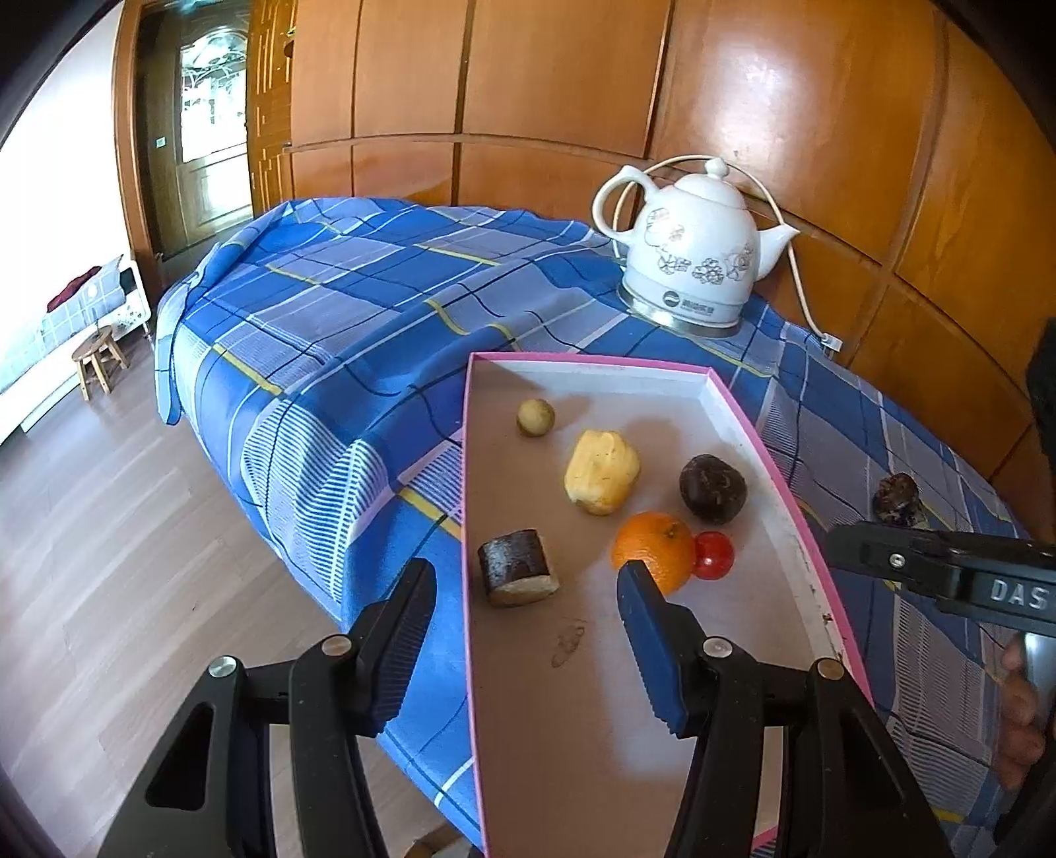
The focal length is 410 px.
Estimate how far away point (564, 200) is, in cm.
58.7
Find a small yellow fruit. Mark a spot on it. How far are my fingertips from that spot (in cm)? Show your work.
Where the fingertips would meet: at (524, 565), depth: about 13.1 cm
Small yellow fruit: at (602, 466), depth: about 21.1 cm
Forward = object depth - fingertip depth = 21.1 - 13.1 = 8.0 cm
Right of the fingertips: about 4.1 cm
Down from the fingertips: about -3.2 cm
Total distance = sqrt(forward^2 + right^2 + down^2) = sqrt(8.0^2 + 4.1^2 + (-3.2)^2) = 9.5 cm
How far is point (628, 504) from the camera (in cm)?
22.6
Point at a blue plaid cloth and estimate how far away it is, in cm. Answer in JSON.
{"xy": [317, 344], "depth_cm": 31.3}
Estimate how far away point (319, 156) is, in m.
0.795
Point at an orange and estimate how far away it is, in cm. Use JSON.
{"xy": [658, 540], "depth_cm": 17.0}
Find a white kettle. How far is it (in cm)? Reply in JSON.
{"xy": [698, 251], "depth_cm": 33.6}
